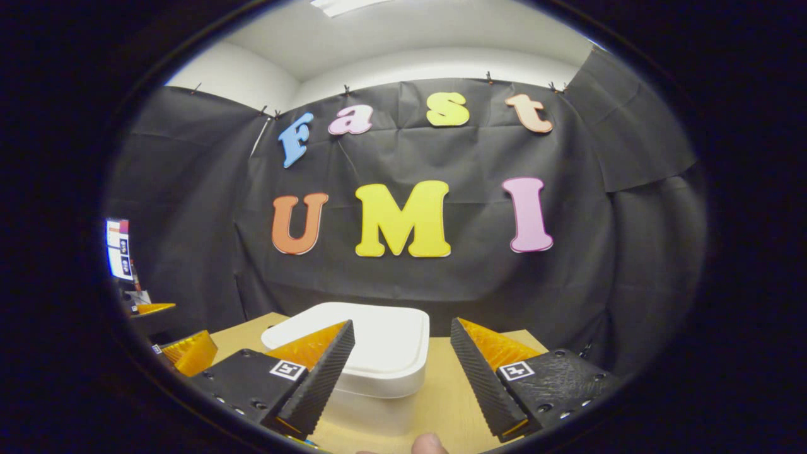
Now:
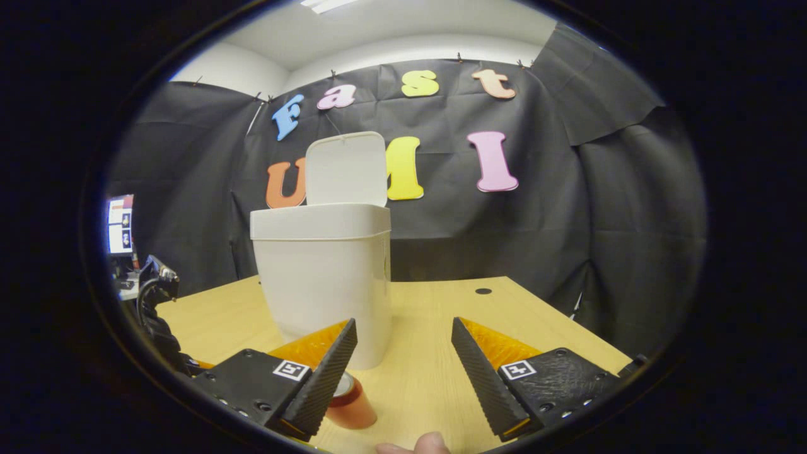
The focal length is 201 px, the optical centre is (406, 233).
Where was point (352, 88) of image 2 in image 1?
[368, 110]
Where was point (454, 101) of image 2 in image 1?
[487, 134]
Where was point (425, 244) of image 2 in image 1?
[449, 305]
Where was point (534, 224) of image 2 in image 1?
[561, 282]
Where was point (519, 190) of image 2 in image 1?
[553, 248]
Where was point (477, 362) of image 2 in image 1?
on the gripper
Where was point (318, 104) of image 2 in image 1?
[329, 128]
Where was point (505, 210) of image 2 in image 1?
[535, 269]
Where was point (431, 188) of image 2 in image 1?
[459, 245]
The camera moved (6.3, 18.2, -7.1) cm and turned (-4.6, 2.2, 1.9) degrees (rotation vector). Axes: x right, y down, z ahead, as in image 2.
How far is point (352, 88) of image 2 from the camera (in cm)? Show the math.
Match in image 1: (368, 110)
Lens distortion: too large to triangulate
Depth ≈ 82.3 cm
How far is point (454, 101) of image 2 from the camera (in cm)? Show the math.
Match in image 1: (487, 134)
Lens distortion: too large to triangulate
Depth ≈ 73.3 cm
